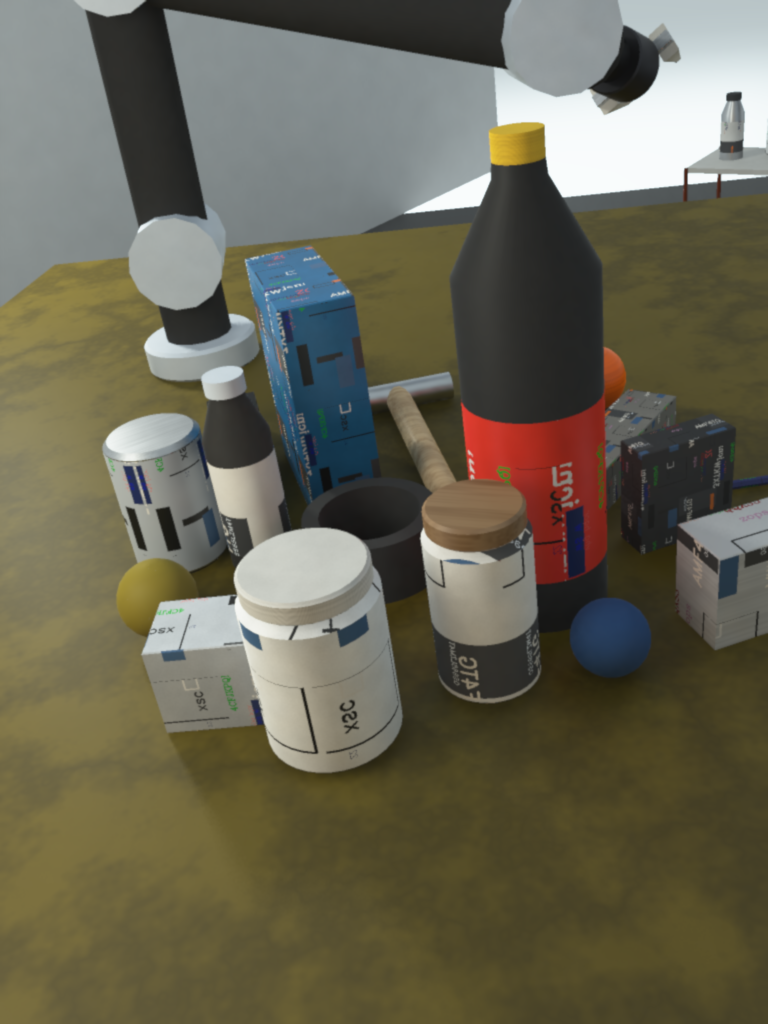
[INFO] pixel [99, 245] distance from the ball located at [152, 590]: 3.379 meters
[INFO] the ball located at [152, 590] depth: 0.667 meters
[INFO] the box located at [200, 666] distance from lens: 0.585 meters
